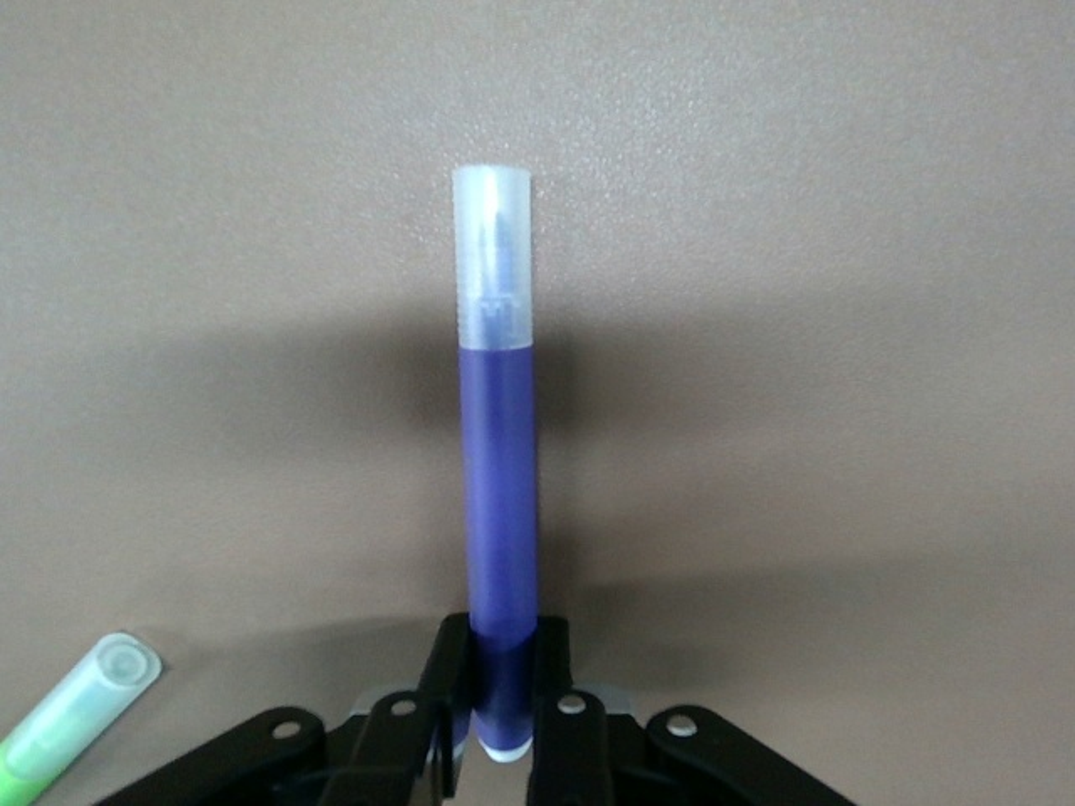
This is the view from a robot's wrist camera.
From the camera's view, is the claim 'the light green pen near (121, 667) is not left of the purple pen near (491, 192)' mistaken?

yes

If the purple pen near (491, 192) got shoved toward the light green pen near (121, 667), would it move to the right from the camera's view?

no

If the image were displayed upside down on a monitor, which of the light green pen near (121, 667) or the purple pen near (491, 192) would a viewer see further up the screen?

the light green pen

